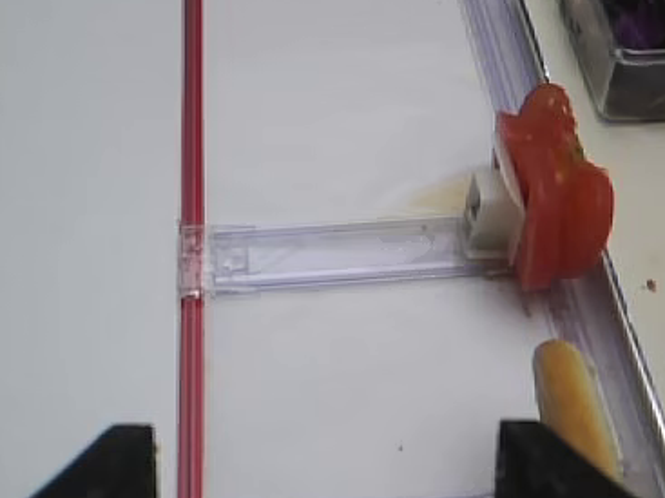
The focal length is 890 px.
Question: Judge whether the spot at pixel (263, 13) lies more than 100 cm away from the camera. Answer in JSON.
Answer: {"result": false}

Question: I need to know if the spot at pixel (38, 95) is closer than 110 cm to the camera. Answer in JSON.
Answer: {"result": true}

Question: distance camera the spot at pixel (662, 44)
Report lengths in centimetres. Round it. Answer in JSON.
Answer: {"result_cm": 46}

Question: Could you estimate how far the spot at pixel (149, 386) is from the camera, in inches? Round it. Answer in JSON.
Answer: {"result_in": 15}

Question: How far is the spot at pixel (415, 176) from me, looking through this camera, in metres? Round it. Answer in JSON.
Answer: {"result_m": 0.45}

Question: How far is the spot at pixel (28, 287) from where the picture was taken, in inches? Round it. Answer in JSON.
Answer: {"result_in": 16}

